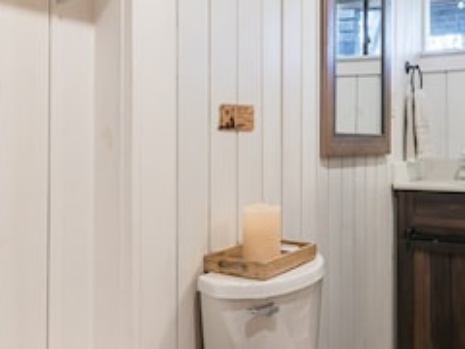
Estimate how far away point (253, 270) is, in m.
1.466
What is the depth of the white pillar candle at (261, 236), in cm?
146.7
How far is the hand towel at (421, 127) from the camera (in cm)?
302.5
